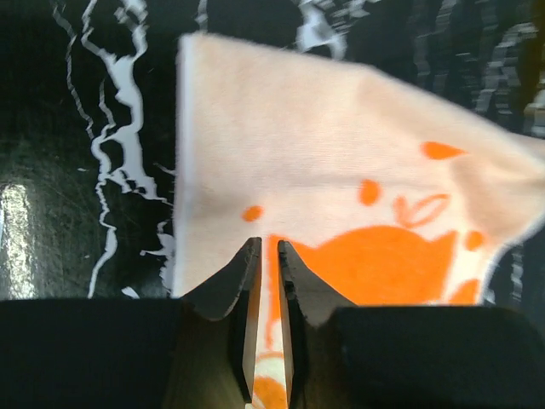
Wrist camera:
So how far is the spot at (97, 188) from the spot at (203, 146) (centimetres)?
5.1 cm
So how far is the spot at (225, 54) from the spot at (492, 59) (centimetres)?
20.2 cm
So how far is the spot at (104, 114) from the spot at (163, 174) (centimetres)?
3.5 cm
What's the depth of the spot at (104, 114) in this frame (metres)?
0.142 m
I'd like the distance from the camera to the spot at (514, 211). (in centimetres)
25.2 cm
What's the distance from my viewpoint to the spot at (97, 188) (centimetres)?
14.5 cm
